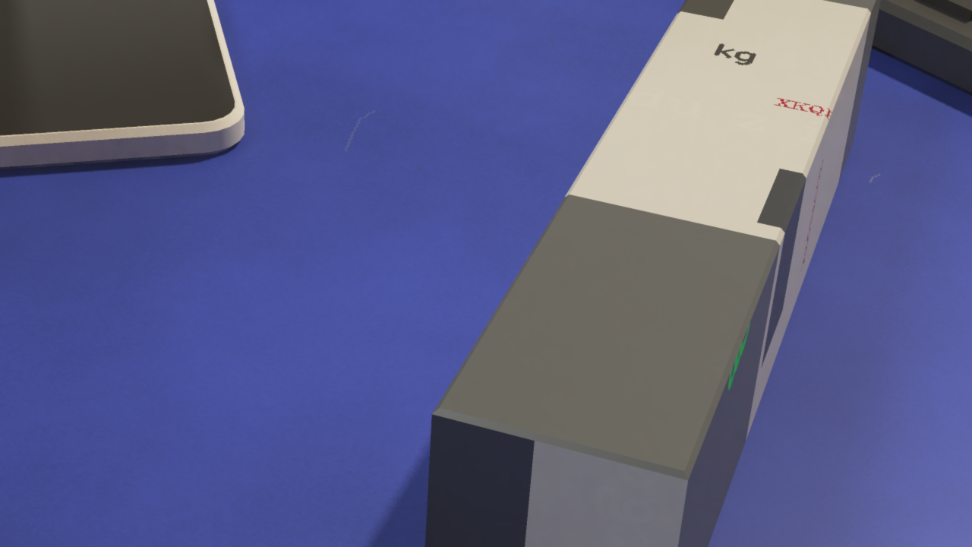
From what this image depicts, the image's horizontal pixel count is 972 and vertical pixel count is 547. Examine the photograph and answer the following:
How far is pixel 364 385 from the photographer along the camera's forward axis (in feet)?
1.077

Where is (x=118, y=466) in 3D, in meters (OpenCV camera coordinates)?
(-0.062, 0.033, 0.306)

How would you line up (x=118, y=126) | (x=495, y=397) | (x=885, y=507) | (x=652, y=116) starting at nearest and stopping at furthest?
1. (x=495, y=397)
2. (x=885, y=507)
3. (x=652, y=116)
4. (x=118, y=126)

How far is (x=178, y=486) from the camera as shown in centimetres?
30.2

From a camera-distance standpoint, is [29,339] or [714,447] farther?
[29,339]

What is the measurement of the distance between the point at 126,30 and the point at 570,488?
0.711 feet

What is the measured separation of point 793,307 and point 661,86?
52 millimetres

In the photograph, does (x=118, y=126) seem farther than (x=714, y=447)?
Yes

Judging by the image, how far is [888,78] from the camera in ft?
1.461

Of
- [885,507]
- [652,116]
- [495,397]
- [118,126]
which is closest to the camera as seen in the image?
[495,397]

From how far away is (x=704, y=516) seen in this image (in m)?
0.278

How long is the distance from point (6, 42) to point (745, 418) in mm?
205

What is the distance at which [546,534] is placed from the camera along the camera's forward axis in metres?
0.259

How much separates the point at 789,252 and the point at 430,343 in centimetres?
7.0

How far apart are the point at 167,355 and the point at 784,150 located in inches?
4.69

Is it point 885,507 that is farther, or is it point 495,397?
point 885,507

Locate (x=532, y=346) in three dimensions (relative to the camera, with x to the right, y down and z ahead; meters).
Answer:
(0.007, 0.011, 0.268)

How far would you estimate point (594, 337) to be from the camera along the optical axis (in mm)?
271

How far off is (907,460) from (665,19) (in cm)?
18.0

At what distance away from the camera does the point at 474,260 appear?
1.200ft

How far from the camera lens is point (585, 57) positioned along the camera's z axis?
44.6 centimetres

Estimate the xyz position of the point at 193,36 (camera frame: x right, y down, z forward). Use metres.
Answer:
(-0.069, -0.056, 0.424)

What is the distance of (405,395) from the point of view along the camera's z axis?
327 millimetres
